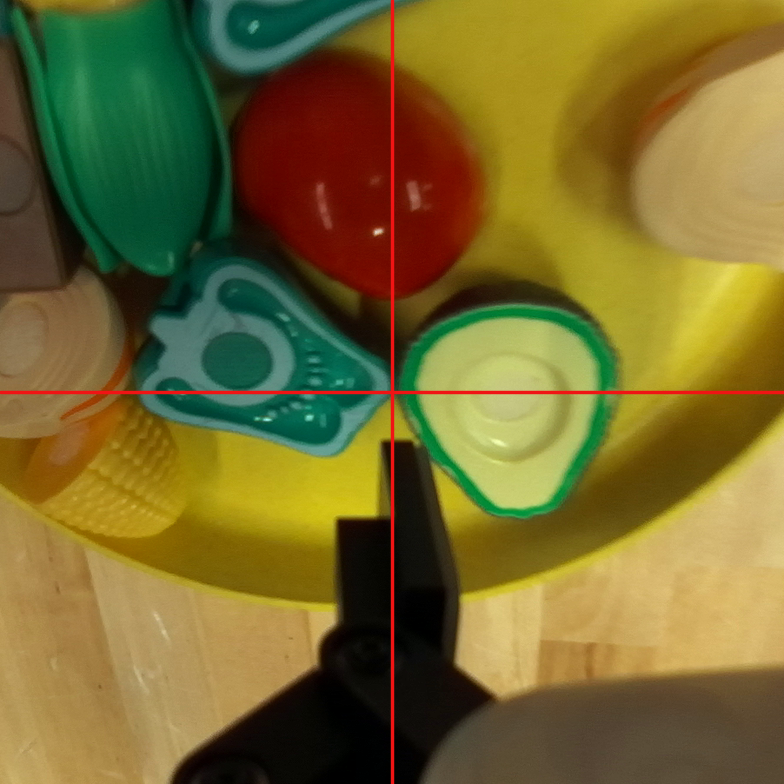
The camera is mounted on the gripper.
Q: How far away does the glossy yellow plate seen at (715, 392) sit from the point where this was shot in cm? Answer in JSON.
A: {"result_cm": 22.2}
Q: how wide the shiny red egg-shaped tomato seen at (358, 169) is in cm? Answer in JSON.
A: {"result_cm": 5.6}
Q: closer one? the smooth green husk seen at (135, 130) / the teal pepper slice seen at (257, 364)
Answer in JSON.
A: {"result": "smooth green husk"}
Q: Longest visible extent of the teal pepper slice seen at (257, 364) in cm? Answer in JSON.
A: {"result_cm": 5.8}
